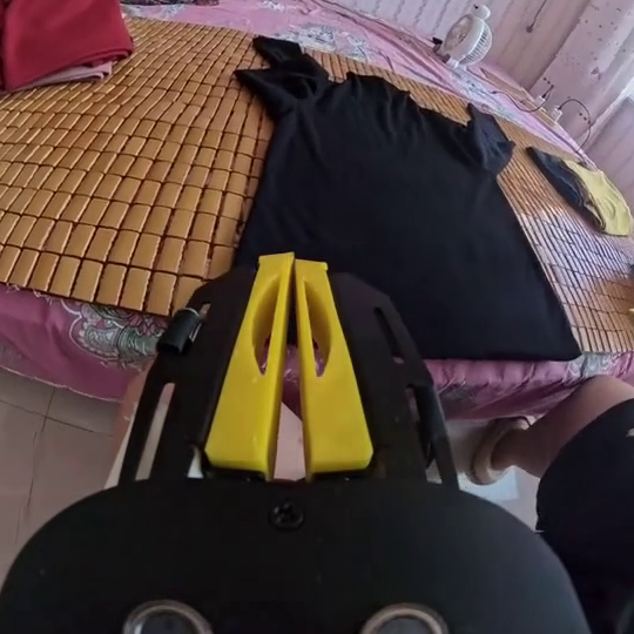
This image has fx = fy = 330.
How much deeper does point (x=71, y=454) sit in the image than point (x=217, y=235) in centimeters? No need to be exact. 32
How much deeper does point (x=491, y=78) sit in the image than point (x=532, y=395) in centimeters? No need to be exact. 96
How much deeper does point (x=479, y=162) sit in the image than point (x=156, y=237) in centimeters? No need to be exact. 34
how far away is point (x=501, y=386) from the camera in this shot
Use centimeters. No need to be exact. 48
